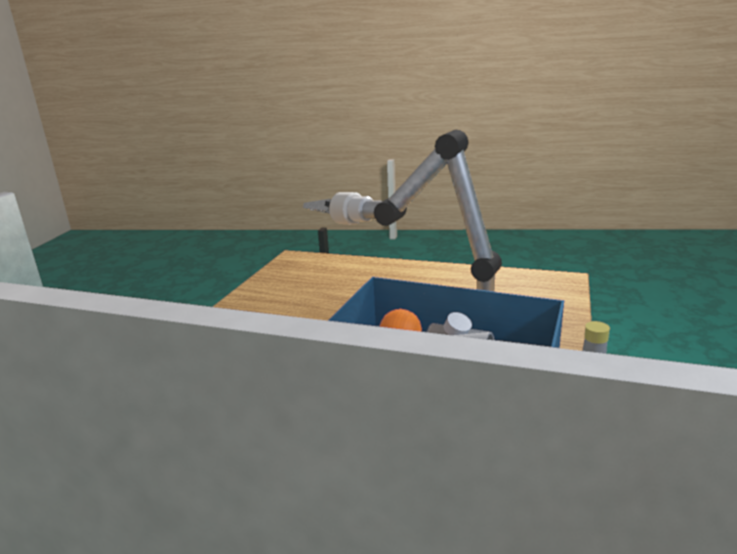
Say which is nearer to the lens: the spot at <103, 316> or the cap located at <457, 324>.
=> the spot at <103, 316>
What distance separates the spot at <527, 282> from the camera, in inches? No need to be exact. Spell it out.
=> fifty-six inches
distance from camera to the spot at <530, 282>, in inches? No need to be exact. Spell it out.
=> fifty-six inches
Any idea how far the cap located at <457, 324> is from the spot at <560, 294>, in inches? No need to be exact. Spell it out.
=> seventeen inches
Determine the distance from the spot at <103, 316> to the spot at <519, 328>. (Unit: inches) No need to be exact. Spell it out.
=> thirty-six inches
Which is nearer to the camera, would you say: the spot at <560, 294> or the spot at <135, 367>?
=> the spot at <135, 367>
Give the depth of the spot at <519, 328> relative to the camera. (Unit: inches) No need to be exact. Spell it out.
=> forty-four inches
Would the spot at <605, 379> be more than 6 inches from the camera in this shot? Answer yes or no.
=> yes
